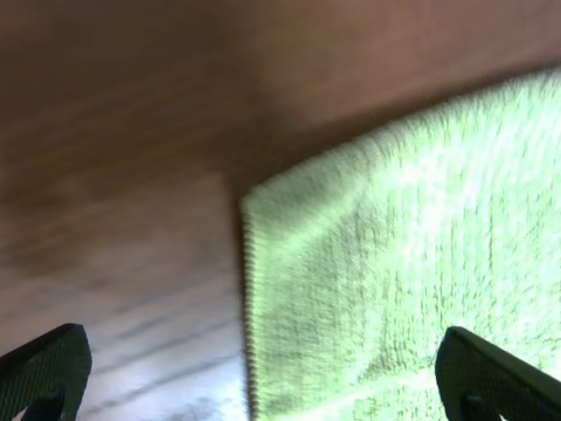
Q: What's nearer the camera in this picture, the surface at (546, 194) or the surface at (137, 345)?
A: the surface at (137, 345)
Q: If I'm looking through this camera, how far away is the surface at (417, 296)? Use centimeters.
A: about 18 cm
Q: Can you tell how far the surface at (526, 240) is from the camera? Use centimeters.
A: about 20 cm
